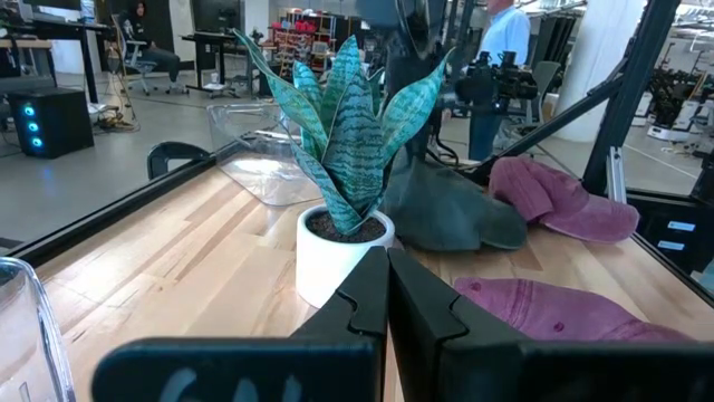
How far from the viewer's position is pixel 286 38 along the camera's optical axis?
12.626 ft

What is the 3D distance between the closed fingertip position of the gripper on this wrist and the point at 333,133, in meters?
0.211

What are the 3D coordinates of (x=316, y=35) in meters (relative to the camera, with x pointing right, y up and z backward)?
(-0.459, 1.782, -3.793)

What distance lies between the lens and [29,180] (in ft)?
8.223

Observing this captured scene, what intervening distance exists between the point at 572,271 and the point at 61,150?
149.96 inches

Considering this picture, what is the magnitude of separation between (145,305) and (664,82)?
4974 mm

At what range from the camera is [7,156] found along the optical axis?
282.2cm

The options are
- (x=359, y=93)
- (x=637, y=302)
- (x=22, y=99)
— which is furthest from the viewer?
(x=22, y=99)

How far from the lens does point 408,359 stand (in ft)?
0.261

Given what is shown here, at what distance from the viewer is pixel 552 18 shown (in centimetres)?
351.9

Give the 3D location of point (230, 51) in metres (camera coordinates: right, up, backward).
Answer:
(-1.574, 1.852, -4.366)

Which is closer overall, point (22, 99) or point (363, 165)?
point (363, 165)

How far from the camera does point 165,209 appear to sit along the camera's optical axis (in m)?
0.490

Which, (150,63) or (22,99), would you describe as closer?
(22,99)

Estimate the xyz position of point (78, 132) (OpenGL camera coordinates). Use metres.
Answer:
(-2.446, 0.626, -3.108)

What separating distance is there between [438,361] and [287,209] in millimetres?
482

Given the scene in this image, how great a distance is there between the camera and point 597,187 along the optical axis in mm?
751

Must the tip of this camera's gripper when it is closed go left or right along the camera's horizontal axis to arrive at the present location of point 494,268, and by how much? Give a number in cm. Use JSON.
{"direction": "right", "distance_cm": 16.4}

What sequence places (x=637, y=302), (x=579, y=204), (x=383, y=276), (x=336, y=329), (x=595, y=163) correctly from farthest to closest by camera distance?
1. (x=595, y=163)
2. (x=579, y=204)
3. (x=637, y=302)
4. (x=383, y=276)
5. (x=336, y=329)

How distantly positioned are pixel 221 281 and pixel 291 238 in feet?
0.360

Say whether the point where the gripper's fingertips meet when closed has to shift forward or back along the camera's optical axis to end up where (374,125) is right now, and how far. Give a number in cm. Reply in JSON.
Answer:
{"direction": "forward", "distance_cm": 19.2}

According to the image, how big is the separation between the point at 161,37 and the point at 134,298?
4.777 m

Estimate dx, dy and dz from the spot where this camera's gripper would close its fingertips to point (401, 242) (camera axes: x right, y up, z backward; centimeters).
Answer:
(4.4, -3.2, -36.9)

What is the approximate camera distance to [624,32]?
328.4 centimetres

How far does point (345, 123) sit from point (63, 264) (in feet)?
1.066

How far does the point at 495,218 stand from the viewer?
519mm

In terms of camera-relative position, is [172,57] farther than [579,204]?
Yes
